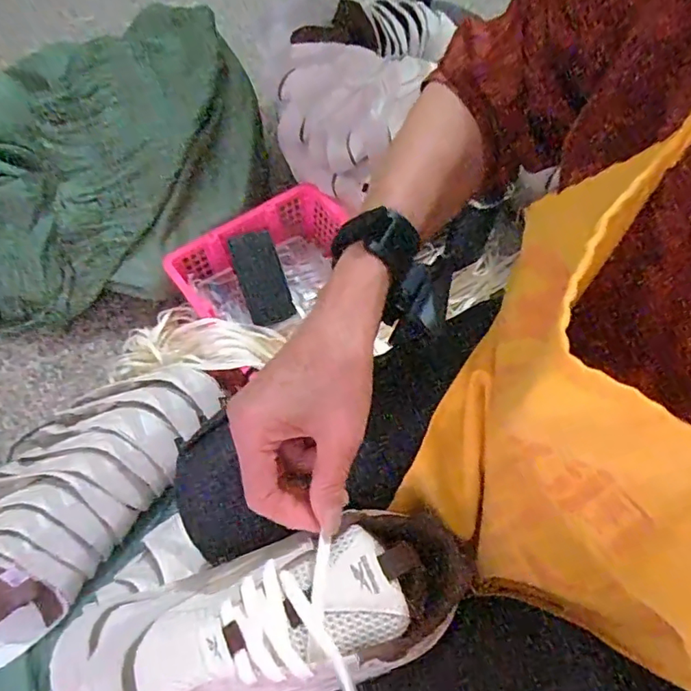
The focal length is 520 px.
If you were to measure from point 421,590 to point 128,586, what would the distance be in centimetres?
42.3

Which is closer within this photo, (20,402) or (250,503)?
(250,503)

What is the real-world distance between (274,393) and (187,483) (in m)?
0.142

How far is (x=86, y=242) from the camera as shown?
81.7 cm

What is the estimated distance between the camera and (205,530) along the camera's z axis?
1.221ft

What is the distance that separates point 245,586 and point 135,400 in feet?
1.557

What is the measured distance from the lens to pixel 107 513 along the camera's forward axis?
651 millimetres

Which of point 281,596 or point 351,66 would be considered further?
point 351,66

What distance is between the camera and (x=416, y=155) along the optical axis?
0.879 m

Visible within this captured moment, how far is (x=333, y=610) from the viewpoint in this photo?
284 millimetres

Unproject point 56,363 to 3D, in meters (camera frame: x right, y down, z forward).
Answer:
(-0.506, 0.033, 0.888)

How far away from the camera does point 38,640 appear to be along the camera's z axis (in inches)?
25.30

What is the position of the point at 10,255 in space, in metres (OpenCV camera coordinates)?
(-0.552, -0.147, 0.843)

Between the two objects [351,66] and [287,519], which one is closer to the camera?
[287,519]

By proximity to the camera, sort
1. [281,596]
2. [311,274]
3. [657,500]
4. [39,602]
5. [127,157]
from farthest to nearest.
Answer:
[311,274] → [127,157] → [39,602] → [281,596] → [657,500]

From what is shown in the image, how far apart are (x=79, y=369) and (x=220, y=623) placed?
2.361ft

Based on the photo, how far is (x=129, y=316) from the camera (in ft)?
3.087

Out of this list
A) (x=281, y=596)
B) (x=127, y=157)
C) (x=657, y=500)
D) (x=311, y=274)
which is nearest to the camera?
(x=657, y=500)

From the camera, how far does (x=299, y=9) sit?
1280mm

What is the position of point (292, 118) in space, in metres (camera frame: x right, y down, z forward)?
(-0.086, -0.357, 0.830)

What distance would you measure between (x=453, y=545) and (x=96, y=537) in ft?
1.675

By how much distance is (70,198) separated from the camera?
0.806 meters

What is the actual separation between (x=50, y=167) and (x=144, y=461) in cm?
50.9
